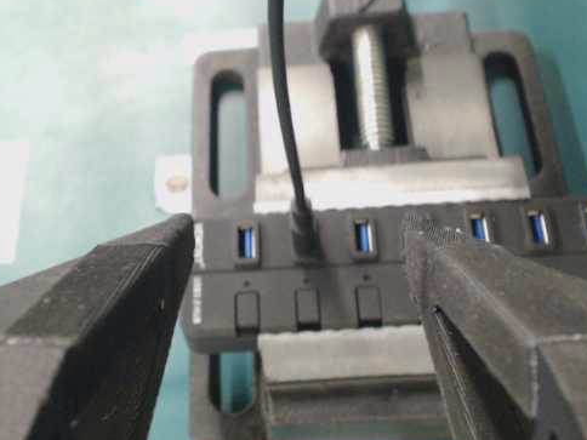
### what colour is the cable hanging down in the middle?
the cable is black.

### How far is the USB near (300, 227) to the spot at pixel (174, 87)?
approx. 6.0 in

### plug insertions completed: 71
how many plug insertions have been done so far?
71 insertions

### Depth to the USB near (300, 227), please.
approx. 10.2 in

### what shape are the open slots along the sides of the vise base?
long with rounded ends

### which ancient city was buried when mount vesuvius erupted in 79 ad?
pompeii was buried by that eruption, along with nearby herculaneum.

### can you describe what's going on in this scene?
a dark usb hub is clamped in a metal vise, with a black cable plugged into one of its ports. two dark gripper fingers reach in from the left and right sides of the view. it all sits over a pale blue-green surface.

